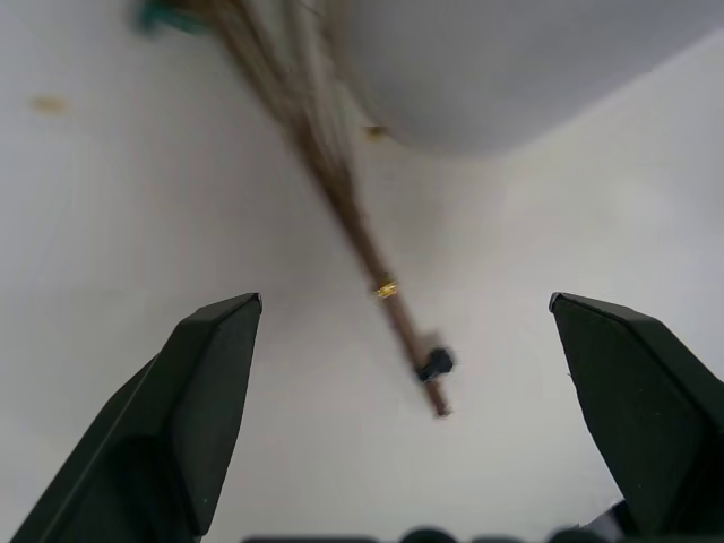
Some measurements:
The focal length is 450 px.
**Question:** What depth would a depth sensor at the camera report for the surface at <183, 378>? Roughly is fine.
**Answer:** around 66 millimetres

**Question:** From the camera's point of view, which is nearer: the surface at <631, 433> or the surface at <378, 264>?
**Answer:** the surface at <631, 433>

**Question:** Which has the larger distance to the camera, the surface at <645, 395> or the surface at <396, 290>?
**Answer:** the surface at <396, 290>

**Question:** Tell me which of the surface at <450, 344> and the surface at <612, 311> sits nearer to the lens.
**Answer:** the surface at <612, 311>

